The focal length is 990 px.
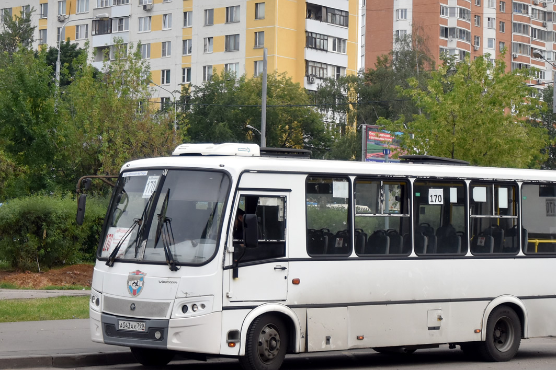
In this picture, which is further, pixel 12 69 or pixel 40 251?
pixel 12 69

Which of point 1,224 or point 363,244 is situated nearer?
point 363,244

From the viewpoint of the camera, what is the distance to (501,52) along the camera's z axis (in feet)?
132

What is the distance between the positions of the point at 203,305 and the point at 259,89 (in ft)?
220

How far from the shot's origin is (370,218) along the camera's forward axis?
13.3m

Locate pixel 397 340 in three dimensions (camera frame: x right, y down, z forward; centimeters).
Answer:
(162, 211, 1333)

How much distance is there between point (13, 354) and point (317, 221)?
430 centimetres

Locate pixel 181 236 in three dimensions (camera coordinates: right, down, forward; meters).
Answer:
(-1.17, 0.63, 12.04)

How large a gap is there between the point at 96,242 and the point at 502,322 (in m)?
22.2

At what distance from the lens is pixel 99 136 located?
43.8 meters

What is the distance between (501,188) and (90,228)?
22.2 m

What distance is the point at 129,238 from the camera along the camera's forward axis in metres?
12.4

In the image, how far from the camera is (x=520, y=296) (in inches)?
580

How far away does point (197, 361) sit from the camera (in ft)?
46.8

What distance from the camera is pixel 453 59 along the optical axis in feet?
167

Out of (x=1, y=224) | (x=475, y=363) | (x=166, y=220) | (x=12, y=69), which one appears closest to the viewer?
(x=166, y=220)

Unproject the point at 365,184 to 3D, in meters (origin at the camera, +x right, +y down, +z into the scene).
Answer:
(1.18, 0.00, 13.31)

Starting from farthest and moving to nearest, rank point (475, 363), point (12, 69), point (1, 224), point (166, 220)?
1. point (12, 69)
2. point (1, 224)
3. point (475, 363)
4. point (166, 220)

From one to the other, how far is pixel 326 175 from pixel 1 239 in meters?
22.4

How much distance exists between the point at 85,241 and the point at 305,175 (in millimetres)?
23629

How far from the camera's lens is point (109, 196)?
38859 millimetres

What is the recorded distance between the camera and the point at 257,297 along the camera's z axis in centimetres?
1205
